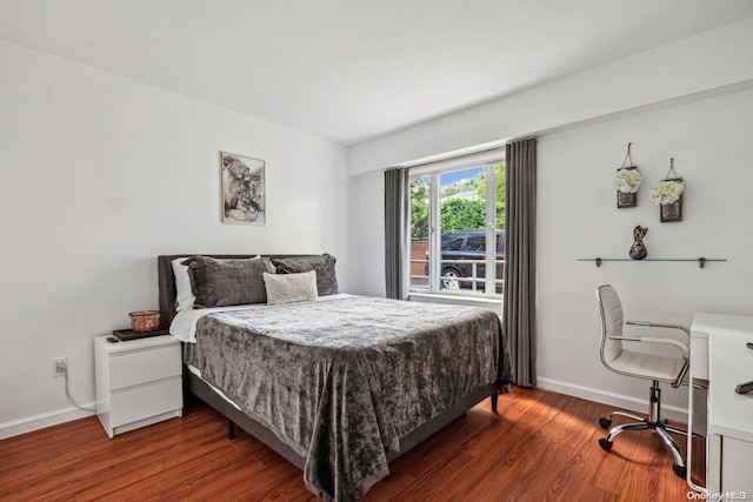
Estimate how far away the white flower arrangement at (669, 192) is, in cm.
242.3
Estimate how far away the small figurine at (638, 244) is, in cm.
258.2
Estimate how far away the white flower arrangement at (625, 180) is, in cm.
258.4
